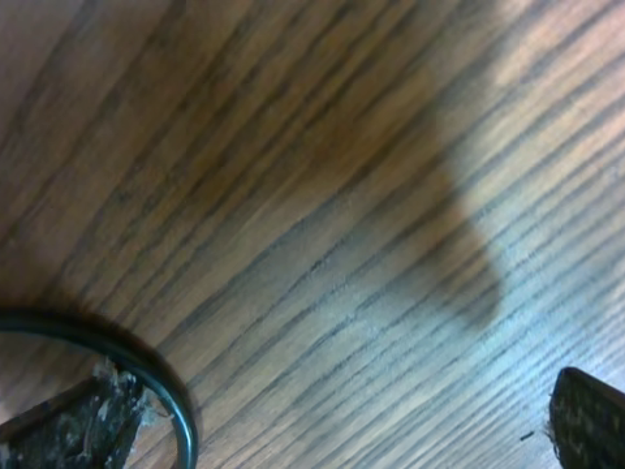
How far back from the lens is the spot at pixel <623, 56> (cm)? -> 7.6 cm
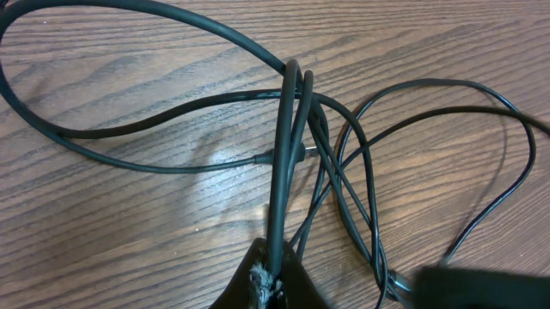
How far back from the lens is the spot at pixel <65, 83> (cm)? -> 16.8 cm
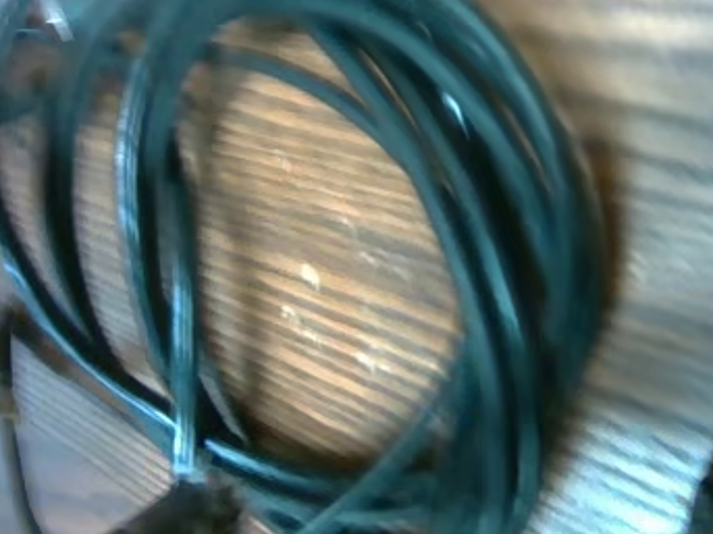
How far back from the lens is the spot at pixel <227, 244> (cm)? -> 14.8 cm
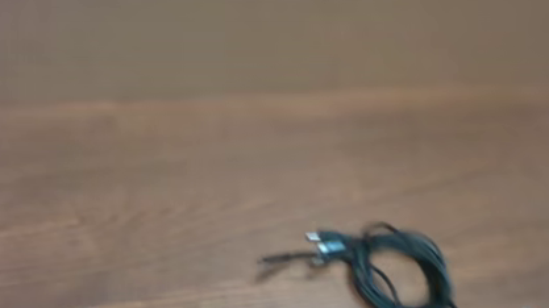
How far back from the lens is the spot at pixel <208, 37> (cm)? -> 65.6 cm
